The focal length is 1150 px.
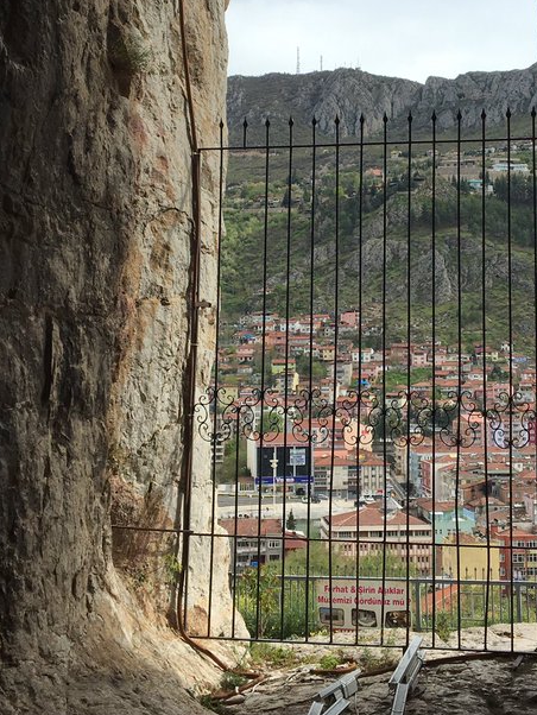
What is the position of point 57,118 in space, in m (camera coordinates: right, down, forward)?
(-1.19, -1.36, 6.50)

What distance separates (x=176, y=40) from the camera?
8.79 m

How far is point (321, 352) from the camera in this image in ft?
40.9

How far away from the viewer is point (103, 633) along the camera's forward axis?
270 inches

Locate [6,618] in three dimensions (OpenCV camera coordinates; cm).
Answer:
(-128, 127, 594)

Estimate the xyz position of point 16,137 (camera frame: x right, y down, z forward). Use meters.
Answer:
(-1.33, -1.16, 6.06)

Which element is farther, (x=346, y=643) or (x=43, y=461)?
(x=346, y=643)

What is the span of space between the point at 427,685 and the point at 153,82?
454 cm

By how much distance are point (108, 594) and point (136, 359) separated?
5.67 ft

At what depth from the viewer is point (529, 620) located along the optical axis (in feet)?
39.7

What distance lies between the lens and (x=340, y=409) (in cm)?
882

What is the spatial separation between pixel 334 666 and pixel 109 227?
138 inches

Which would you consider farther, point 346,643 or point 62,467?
point 346,643

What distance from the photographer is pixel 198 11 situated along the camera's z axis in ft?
30.5

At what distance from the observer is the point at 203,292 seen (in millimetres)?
9255

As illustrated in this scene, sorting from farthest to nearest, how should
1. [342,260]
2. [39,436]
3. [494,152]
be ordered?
[342,260] > [494,152] > [39,436]

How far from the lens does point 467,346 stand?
17207 mm

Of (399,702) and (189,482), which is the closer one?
(399,702)

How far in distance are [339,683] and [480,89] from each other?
14247mm

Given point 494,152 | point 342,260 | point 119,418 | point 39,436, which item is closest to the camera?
point 39,436

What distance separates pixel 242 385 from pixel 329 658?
2.76m

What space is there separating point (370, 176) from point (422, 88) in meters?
1.74

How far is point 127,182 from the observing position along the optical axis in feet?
24.4
